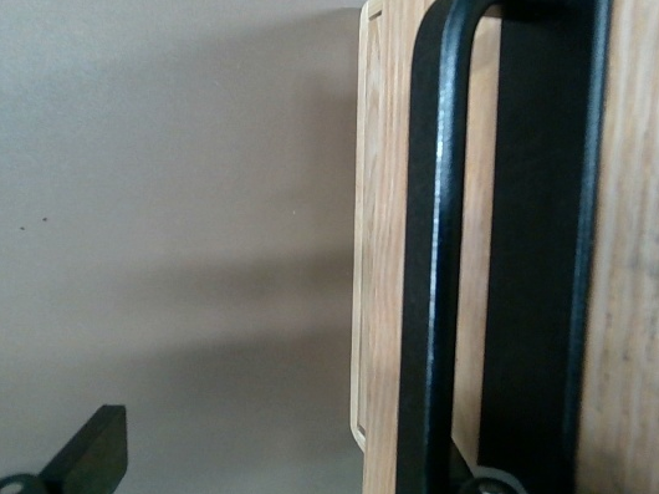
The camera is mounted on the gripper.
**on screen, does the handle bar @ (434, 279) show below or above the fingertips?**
above

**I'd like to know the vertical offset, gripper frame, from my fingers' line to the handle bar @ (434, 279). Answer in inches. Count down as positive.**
-2.1

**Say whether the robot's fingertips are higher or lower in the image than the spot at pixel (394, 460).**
higher

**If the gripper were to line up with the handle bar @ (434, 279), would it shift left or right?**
right

